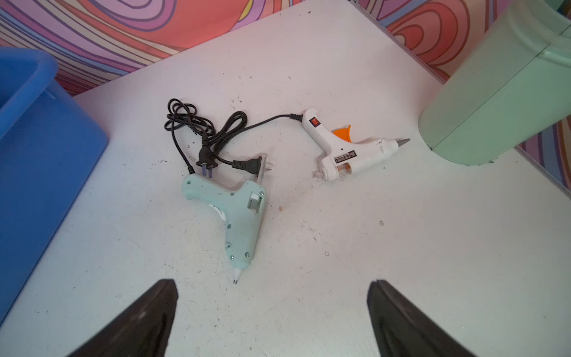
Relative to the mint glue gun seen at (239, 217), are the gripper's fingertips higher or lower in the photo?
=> lower
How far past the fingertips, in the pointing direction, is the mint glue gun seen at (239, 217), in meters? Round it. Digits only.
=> 0.14
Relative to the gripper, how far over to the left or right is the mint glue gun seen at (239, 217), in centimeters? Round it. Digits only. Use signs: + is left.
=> 5
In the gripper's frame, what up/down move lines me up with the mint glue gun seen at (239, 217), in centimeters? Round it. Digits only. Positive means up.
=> -6
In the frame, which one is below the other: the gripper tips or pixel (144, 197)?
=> the gripper tips
